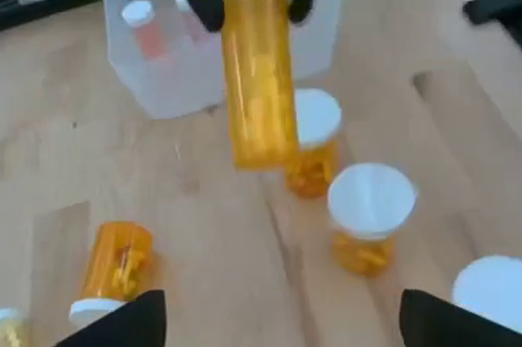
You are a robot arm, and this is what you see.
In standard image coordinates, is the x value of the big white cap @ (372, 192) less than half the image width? no
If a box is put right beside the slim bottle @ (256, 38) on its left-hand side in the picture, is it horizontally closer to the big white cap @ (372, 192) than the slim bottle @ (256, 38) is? no
